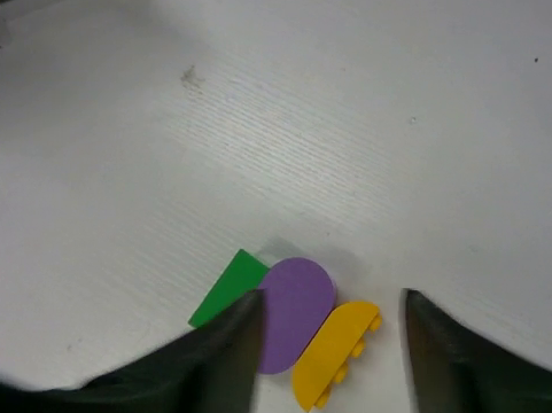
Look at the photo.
how wide would u say the orange-yellow lego is
Answer in cm. 2.1 cm.
How long is the orange-yellow lego in reality in cm? 6.0 cm.
